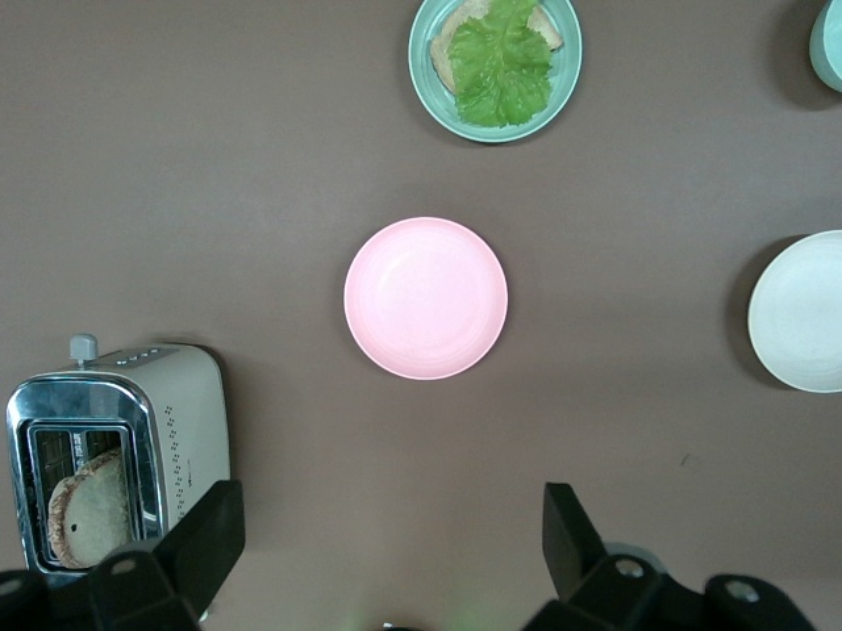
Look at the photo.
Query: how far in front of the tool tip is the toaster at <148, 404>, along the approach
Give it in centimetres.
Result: 33.3 centimetres
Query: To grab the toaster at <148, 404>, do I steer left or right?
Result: left
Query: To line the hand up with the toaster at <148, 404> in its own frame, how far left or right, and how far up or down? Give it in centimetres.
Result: left: 26.4 centimetres and down: 4.9 centimetres
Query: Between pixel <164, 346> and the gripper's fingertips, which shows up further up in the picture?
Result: pixel <164, 346>
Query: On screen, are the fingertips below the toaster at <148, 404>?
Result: yes
